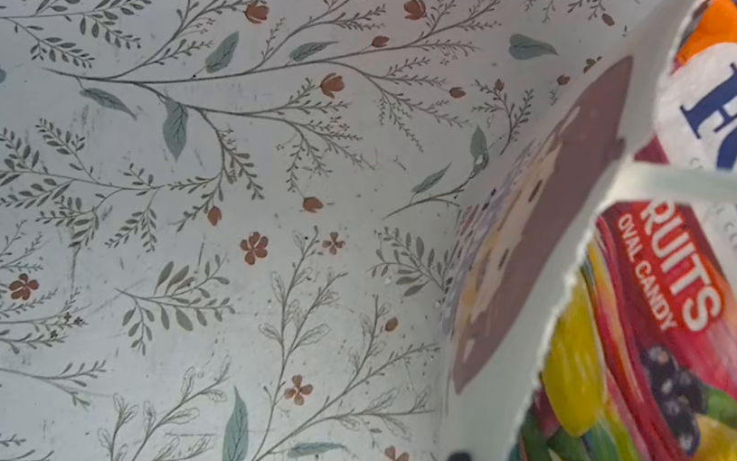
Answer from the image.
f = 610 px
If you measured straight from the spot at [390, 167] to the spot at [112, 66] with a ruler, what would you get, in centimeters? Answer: Around 19.2 centimeters, point to point.
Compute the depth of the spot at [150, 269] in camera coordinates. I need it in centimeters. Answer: Maybe 38.2 centimeters.
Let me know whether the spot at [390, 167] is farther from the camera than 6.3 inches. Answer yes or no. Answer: Yes
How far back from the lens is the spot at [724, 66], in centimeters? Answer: About 15.1 centimeters.
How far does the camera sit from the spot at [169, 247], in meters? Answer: Close to 0.383 meters.
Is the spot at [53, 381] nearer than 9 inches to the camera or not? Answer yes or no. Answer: No
